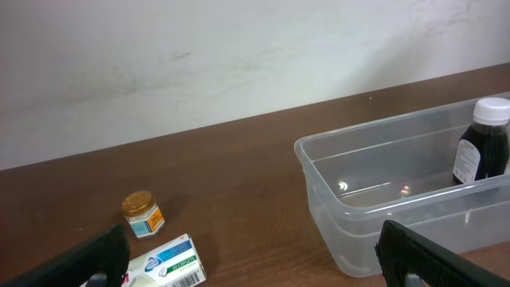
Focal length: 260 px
> If the camera pans left, will the white cap @ (491, 114) drift toward the middle of the frame? Format: JSON
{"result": "no"}
> Counting the white cap @ (491, 114) and the jar, how many lie further right in the image than the jar: none or one? Format: JSON
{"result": "one"}
> From the wrist camera's view, if the gripper slides left, is it moving toward or away from the jar? Format: JSON
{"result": "toward"}
> Working up from the photo's lower edge, would the jar be met later than the white cap @ (491, 114)? Format: JSON
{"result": "no"}
